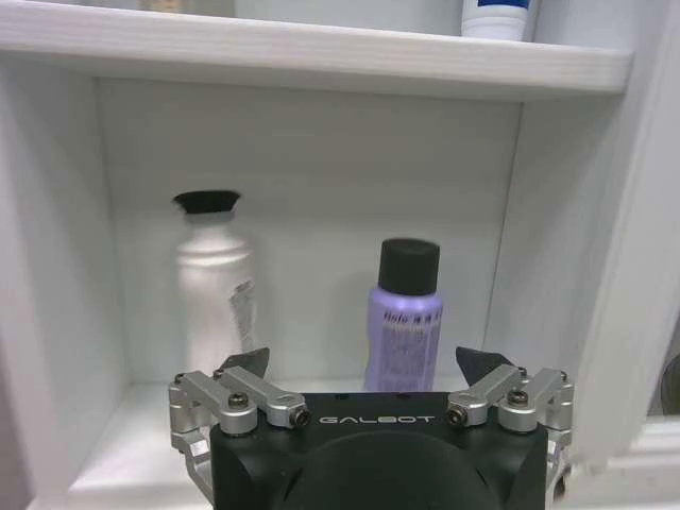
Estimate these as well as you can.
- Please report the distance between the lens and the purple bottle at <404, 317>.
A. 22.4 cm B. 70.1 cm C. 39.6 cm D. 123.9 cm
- A
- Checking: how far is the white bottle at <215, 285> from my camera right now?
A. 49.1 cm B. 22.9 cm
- B
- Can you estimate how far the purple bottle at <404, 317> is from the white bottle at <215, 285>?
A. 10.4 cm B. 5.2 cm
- A
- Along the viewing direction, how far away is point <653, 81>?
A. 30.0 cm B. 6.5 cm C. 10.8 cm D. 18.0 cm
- D
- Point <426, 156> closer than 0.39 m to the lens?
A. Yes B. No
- A
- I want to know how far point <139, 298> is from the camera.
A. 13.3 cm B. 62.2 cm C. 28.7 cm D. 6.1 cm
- C
